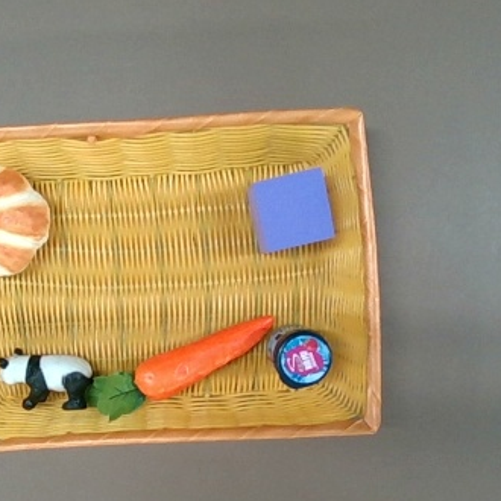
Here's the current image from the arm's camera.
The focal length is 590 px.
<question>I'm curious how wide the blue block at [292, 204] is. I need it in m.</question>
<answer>0.064 m</answer>
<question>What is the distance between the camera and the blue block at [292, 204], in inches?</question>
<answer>19.6 in</answer>
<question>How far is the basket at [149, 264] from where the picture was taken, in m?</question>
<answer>0.567 m</answer>
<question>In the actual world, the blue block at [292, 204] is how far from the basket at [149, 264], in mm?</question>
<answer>151 mm</answer>
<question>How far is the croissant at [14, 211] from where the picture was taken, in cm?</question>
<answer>51.4 cm</answer>
